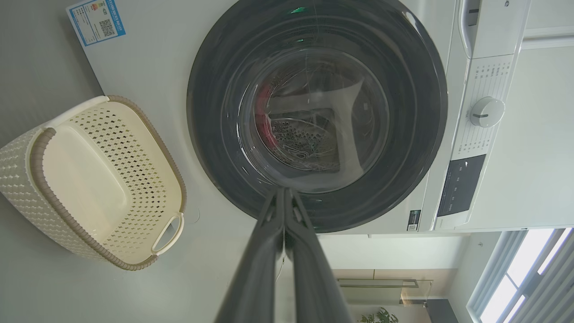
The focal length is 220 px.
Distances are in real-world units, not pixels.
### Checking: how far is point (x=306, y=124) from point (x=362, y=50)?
17.9 cm

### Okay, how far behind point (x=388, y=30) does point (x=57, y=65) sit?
6.9 cm

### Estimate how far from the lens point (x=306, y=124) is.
48.6 cm

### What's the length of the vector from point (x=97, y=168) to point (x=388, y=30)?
60.5 cm

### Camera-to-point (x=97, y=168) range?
45.0 cm

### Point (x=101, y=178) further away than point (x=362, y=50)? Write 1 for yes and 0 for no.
1

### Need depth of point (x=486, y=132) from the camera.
39.2 cm

